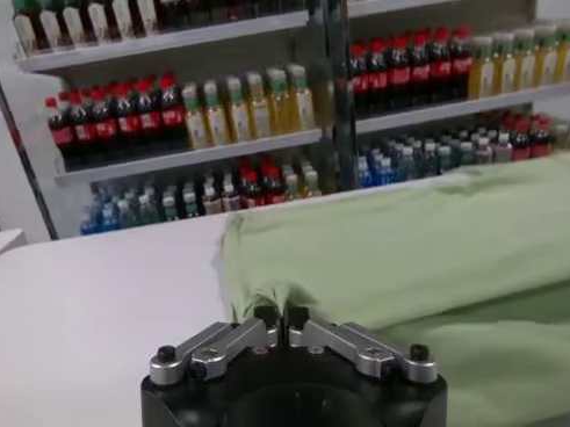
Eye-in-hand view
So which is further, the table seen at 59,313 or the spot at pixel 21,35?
the spot at pixel 21,35
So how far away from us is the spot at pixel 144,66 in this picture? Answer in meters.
1.361 meters
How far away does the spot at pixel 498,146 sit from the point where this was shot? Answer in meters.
1.374 meters
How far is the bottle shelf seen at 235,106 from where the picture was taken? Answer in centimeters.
121.6 centimeters
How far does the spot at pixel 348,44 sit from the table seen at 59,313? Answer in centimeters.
106.4 centimeters
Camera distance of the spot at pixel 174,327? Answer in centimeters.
29.0 centimeters
